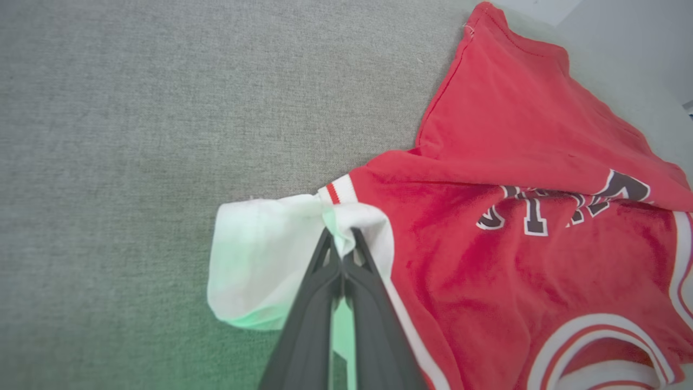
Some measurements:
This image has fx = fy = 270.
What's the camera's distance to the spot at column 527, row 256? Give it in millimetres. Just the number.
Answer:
162
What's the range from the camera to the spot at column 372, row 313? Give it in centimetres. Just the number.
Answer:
6.3
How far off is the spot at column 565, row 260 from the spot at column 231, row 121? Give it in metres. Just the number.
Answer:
0.228
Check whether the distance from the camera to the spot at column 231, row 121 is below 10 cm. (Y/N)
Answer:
N
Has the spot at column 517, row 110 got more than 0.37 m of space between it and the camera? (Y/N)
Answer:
N
